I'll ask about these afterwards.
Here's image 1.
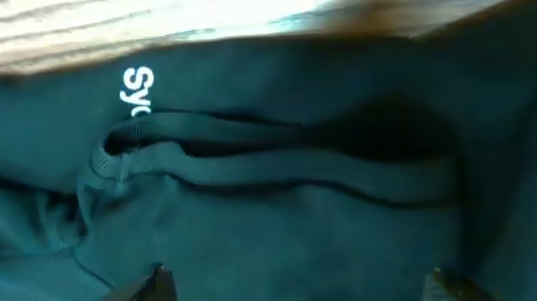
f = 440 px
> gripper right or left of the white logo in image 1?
right
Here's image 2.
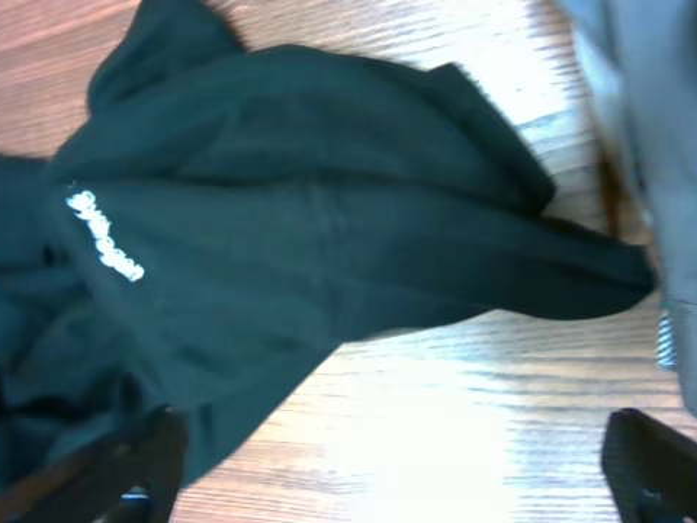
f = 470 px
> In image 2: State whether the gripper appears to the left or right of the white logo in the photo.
right
